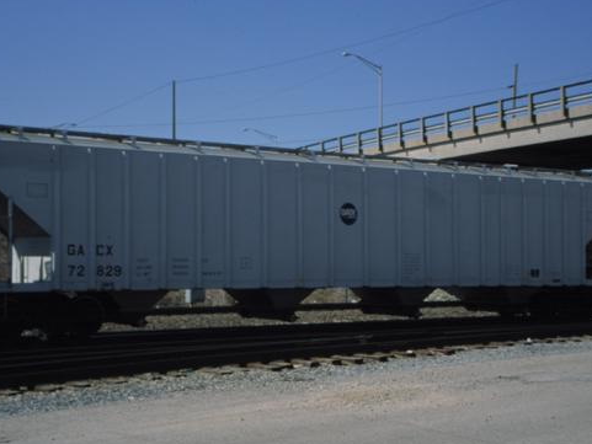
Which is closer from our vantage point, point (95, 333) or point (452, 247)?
point (95, 333)

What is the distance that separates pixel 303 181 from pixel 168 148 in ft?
11.0

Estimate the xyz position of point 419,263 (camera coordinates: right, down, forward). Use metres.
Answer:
(3.24, 1.10, 18.72)

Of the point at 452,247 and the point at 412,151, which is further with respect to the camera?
the point at 412,151

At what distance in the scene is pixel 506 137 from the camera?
37.4 m

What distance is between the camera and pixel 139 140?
1559 cm

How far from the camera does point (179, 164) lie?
15.6m

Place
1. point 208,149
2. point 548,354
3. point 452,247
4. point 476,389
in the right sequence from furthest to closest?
point 452,247 → point 208,149 → point 548,354 → point 476,389

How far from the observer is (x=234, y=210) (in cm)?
1619

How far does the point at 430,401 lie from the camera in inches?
345

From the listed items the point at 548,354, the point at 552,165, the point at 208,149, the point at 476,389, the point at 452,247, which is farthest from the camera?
the point at 552,165

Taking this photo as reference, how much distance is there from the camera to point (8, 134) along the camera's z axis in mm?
14239

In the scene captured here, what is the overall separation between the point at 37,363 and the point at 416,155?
34.0 m

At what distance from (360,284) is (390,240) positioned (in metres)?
1.47

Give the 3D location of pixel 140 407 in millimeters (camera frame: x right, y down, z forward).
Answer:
(-1929, 2312, 8825)

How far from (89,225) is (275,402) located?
7.20 m

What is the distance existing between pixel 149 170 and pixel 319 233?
4442mm

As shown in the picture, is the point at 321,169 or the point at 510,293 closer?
the point at 321,169

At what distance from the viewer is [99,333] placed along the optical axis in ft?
54.8

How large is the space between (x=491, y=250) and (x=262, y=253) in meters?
7.23

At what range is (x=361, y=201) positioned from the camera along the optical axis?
59.1ft

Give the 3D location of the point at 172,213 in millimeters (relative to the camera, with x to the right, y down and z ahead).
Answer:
(-2662, -185, 15465)

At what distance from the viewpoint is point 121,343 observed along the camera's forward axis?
14.3m
